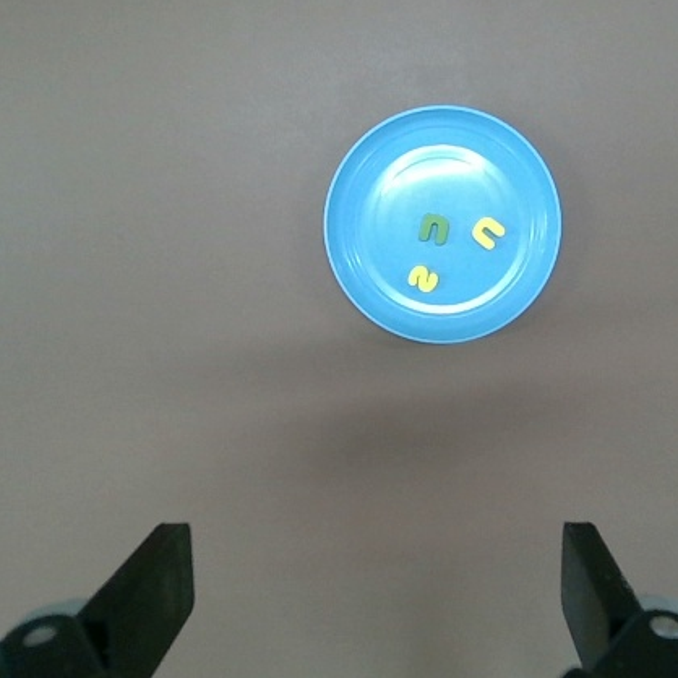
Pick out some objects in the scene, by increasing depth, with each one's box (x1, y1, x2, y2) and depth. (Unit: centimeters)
1. blue plate: [324, 105, 561, 344]; 53.9 cm
2. yellow letter: [407, 264, 440, 294]; 54.5 cm

